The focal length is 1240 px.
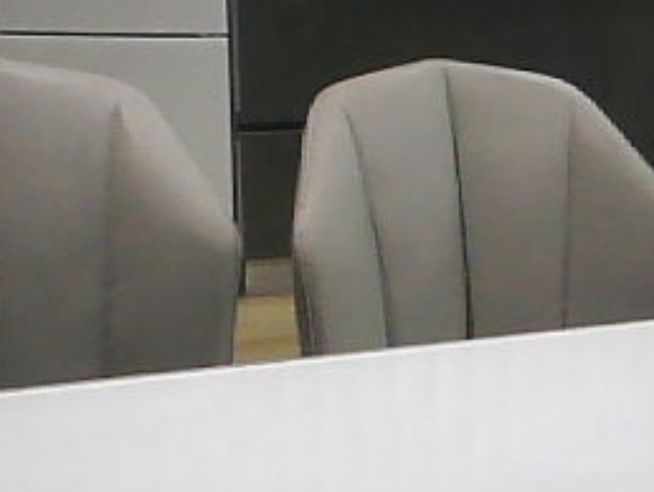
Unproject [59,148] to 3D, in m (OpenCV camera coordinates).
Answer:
(-0.275, -0.100, 1.352)

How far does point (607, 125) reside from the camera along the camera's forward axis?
1458mm

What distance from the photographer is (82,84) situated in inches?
54.45

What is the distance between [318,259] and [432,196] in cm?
20.6

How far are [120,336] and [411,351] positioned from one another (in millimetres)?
468

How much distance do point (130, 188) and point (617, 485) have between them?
2.404 feet

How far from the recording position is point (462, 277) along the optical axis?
1469mm

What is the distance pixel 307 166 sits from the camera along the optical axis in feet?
4.480

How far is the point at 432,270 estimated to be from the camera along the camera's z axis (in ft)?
4.744

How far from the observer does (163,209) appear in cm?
132.0

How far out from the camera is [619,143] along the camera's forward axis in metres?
1.441

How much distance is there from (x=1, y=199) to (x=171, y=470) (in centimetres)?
65.0

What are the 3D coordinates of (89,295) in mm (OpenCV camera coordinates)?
(-247, 53, 1349)

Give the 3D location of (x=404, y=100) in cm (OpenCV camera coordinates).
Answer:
(9.0, -16.9, 145.5)

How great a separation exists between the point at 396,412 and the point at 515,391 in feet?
0.313

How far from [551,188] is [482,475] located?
2.451 feet

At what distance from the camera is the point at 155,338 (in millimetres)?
1332

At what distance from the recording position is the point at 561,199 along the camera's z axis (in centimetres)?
145.8
